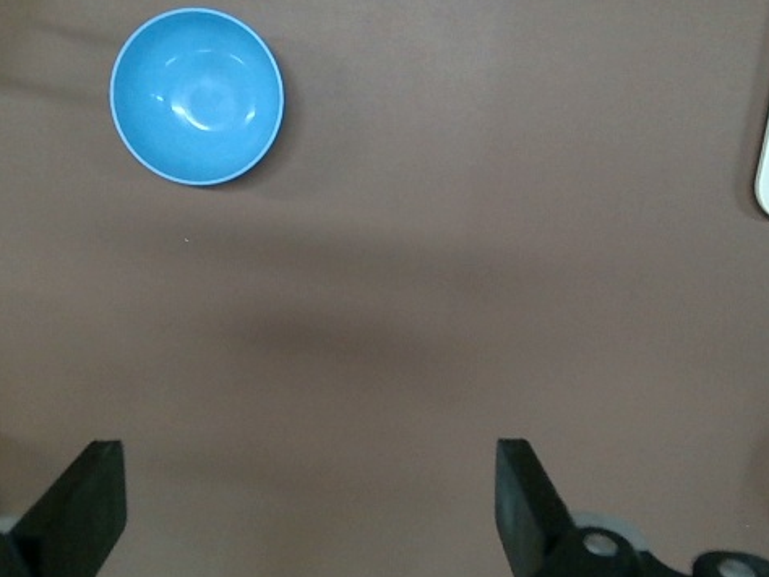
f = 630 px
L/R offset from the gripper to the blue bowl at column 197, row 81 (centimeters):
12 left
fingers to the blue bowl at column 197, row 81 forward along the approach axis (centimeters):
37
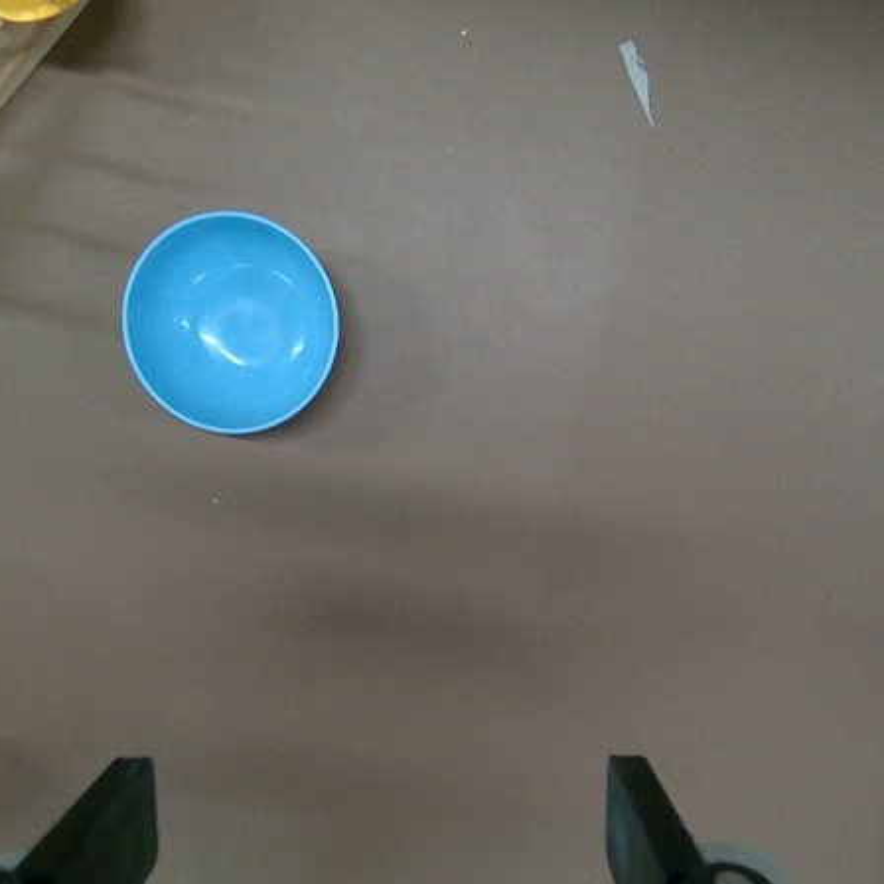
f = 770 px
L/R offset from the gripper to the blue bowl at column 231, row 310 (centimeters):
12 left
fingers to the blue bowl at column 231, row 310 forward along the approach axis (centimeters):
36
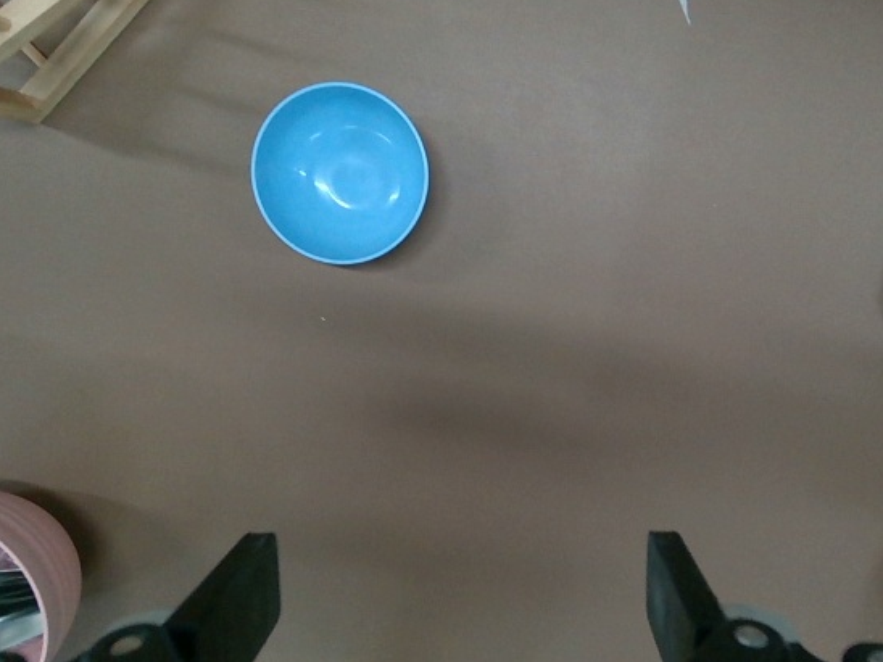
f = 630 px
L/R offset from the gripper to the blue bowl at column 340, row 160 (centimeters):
12 left
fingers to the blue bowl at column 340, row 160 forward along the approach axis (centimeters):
35
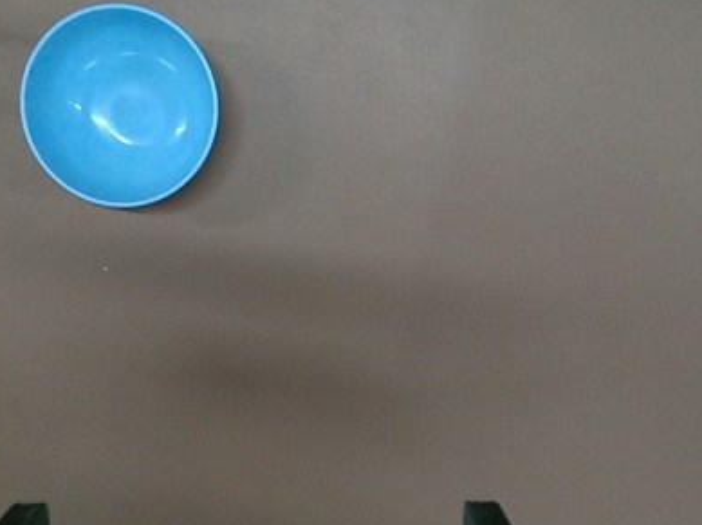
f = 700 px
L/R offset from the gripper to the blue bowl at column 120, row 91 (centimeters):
12 left
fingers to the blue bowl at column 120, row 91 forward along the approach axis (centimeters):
35
